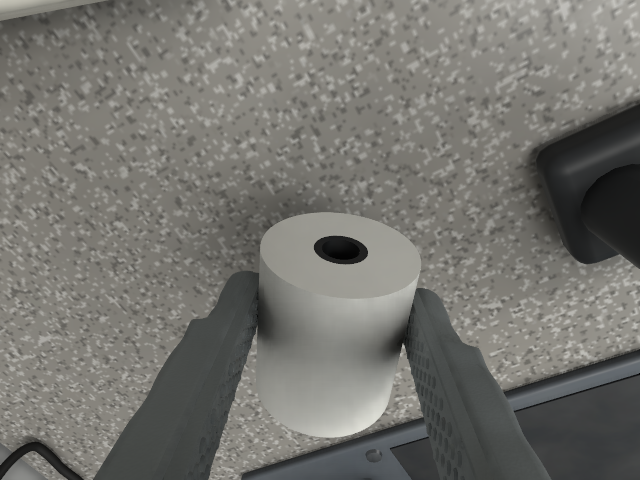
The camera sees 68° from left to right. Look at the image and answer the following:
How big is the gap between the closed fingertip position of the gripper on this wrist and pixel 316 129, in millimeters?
81

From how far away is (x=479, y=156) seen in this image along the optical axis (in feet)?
0.688

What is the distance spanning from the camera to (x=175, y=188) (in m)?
0.226

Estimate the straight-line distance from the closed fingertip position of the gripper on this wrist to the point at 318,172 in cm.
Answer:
7.4

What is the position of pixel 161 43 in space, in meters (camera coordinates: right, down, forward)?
(-0.065, -0.080, 0.193)

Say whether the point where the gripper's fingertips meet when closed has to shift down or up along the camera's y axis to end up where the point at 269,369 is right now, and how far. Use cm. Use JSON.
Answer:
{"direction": "down", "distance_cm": 2.0}

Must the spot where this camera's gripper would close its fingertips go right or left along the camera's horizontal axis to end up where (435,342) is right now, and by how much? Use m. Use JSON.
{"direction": "right", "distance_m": 0.027}

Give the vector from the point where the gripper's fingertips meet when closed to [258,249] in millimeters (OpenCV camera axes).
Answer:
(-36, -17, 74)

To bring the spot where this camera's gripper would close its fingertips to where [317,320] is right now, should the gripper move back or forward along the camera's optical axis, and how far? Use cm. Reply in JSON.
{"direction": "back", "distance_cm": 3.6}

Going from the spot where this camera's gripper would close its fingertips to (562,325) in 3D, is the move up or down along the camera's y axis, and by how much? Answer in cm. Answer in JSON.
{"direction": "down", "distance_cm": 2.4}

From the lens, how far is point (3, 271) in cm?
25.6

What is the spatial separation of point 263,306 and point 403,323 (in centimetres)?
4.3

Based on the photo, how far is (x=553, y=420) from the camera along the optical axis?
278 mm

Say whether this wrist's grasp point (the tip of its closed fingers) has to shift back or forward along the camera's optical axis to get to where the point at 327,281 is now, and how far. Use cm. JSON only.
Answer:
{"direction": "back", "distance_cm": 3.5}

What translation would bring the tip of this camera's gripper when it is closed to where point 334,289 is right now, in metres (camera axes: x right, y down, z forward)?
(-0.001, -0.008, -0.038)

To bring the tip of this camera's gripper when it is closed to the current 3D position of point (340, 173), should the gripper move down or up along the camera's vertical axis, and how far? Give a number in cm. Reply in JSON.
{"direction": "up", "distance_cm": 5.2}

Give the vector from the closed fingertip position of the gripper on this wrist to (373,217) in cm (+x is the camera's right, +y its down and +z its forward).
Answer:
(2.1, -3.3, 6.1)

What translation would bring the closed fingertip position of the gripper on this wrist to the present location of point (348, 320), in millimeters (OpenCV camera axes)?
(3, 0, -37)

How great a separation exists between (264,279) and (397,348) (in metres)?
0.048

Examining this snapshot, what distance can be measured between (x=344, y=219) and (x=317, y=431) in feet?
0.232
